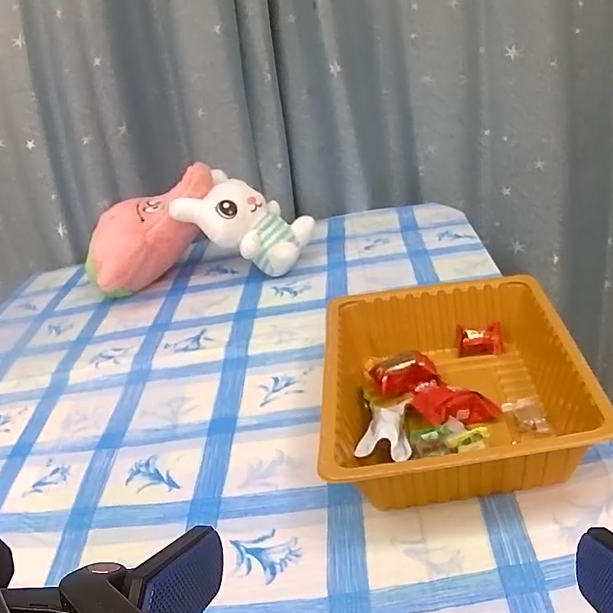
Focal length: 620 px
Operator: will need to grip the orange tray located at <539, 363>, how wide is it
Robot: Roughly 21.3 centimetres
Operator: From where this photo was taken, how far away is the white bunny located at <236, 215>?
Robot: Roughly 77.3 centimetres
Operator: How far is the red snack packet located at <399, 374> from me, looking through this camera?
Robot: Roughly 56.6 centimetres
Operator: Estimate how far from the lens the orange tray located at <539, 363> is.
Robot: Roughly 56.4 centimetres
